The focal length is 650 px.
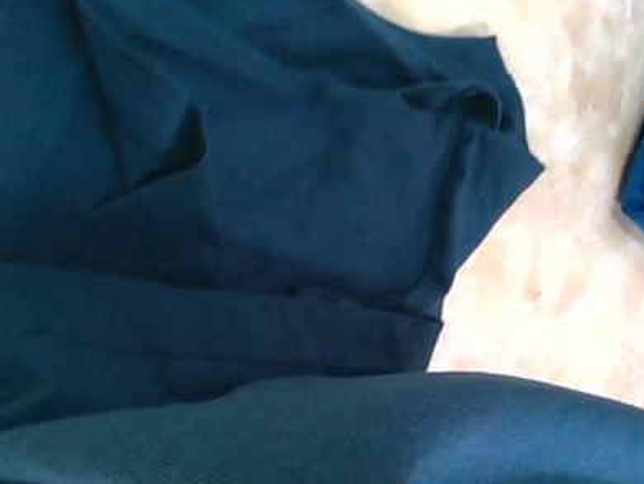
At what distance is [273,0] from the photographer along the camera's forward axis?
240 millimetres

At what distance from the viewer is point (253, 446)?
0.288ft

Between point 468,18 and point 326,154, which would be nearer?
point 326,154

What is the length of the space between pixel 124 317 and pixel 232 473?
5.60 inches

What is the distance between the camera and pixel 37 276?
7.89 inches

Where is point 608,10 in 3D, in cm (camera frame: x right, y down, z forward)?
(18.2, -14.6, 41.1)

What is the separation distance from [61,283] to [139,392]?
1.69 inches

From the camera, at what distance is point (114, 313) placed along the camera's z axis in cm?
21.4

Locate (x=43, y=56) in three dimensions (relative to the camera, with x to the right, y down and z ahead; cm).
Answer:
(-8.0, -5.3, 19.5)

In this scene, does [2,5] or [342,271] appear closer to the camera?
[2,5]

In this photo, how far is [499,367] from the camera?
15.98 inches

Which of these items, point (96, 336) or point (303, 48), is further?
point (303, 48)

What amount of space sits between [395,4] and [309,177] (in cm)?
9.2

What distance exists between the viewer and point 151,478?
0.09 metres

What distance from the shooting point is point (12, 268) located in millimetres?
196

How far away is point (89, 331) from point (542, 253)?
0.982 feet

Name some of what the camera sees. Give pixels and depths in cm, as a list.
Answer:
- navy cloth (222, 220): 23.6 cm

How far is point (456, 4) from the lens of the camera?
31.8 centimetres
